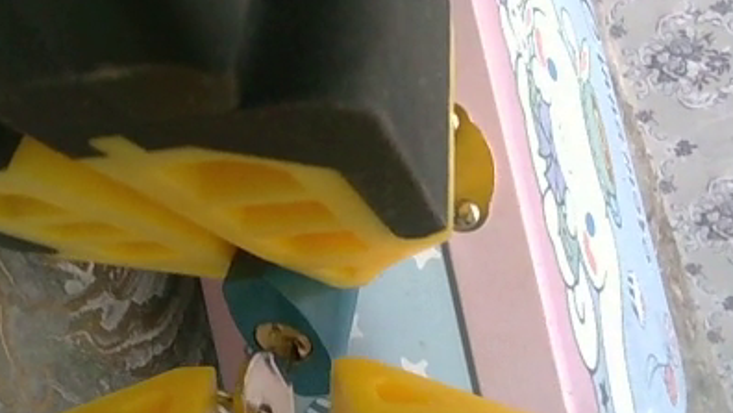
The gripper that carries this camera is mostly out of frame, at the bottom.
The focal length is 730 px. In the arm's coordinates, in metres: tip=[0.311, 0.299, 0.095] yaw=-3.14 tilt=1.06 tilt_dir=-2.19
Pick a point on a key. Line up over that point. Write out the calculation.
Key: pixel (260, 406)
Going straight down, the gripper lands at: (265, 396)
Error right in the picture ~ -0.001 m
Error up in the picture ~ -0.001 m
Picture right, in the arm's axes = (cos(yaw), sin(yaw)) = (cos(-3.14), sin(-3.14)) = (-1.000, -0.002)
Picture up, in the arm's axes = (-sin(yaw), cos(yaw)) = (0.002, -1.000)
Move = error right * picture right + error up * picture up = -0.001 * (-1.000, -0.002) + (-0.001) * (0.002, -1.000) = (0.001, 0.001) m
New position = tip + move = (0.311, 0.299) + (0.001, 0.001) = (0.312, 0.300) m
Distance to move = sqrt(0.001**2 + 0.001**2) = 0.001 m
Already lined up (within 0.02 m)? 0.001 < 0.02, so yes
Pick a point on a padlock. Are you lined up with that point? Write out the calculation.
Padlock: pixel (269, 310)
Going straight down, the gripper lands at: (265, 396)
Error right in the picture ~ 0.000 m
Error up in the picture ~ 0.011 m
Picture right, in the arm's axes = (cos(yaw), sin(yaw)) = (cos(-3.14), sin(-3.14)) = (-1.000, -0.002)
Picture up, in the arm's axes = (-sin(yaw), cos(yaw)) = (0.002, -1.000)
Move = error right * picture right + error up * picture up = 0.000 * (-1.000, -0.002) + 0.011 * (0.002, -1.000) = (0.000, -0.011) m
New position = tip + move = (0.311, 0.299) + (0.000, -0.011) = (0.311, 0.288) m
Distance to move = sqrt(0.000**2 + (-0.011)**2) = 0.011 m
Lined up (within 0.02 m)? 0.011 < 0.02, so yes
